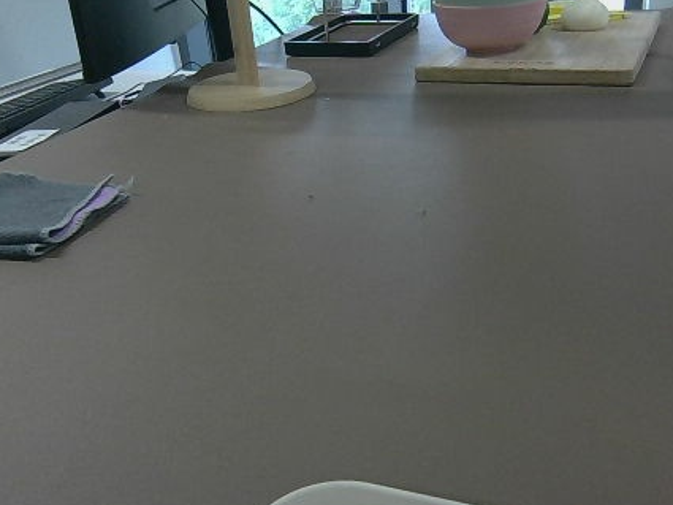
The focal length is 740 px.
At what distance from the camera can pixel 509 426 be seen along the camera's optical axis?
30.8cm

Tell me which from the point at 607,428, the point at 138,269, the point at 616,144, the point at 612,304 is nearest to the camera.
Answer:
the point at 607,428

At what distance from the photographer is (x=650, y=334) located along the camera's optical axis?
0.357m

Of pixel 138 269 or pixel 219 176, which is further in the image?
pixel 219 176

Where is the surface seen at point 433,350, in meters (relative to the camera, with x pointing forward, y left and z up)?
(0.364, -0.048, -0.049)

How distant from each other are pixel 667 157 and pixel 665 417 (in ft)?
1.055

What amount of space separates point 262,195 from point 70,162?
23.0 cm

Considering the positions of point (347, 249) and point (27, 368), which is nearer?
point (27, 368)

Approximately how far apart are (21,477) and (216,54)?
0.855 metres

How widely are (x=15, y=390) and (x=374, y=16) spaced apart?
0.926 meters

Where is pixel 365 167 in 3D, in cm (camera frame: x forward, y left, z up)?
(61.3, -2.4, 7.1)

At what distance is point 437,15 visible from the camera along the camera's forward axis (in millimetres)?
863

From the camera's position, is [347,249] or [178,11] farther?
[178,11]

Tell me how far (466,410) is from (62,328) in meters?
0.237

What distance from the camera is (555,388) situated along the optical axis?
32.8 centimetres

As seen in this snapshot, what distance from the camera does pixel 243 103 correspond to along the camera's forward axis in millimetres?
807

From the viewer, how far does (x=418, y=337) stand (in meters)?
0.375

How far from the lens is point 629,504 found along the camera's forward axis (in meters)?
0.263

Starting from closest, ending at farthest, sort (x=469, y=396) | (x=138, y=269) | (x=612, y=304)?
(x=469, y=396)
(x=612, y=304)
(x=138, y=269)

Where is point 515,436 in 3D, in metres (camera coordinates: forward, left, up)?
(0.301, -0.074, -0.076)

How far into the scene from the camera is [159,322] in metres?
0.416

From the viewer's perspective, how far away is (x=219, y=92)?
0.839m

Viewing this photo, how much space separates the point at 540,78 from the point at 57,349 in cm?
58.4
